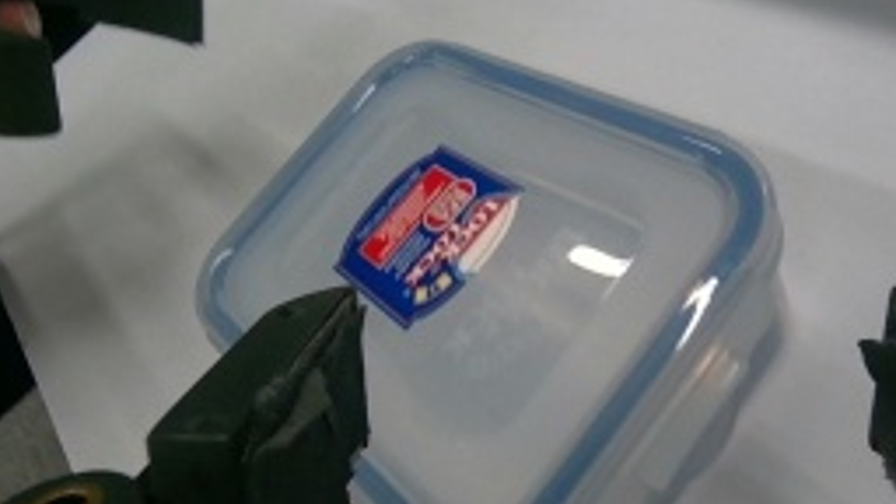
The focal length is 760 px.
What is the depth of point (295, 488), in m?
0.07
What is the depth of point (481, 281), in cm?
14.5
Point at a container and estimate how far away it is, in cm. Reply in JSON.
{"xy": [516, 295], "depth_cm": 14.0}
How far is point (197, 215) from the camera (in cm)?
29.4
